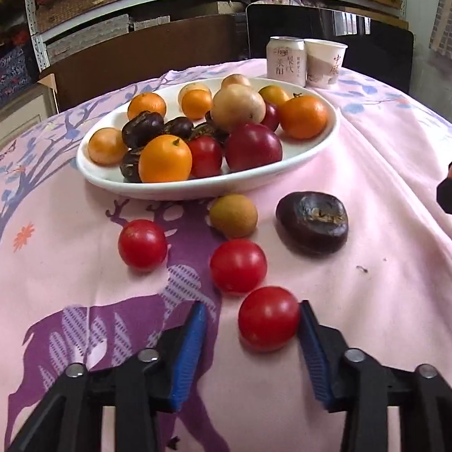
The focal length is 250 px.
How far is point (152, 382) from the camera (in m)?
0.07
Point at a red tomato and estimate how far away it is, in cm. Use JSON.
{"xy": [269, 315], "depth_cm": 10.3}
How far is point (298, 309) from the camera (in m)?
0.11
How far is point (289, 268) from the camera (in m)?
0.14
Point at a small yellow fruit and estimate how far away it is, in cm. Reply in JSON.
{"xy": [232, 215], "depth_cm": 14.5}
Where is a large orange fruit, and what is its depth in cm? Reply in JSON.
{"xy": [166, 159], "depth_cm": 14.1}
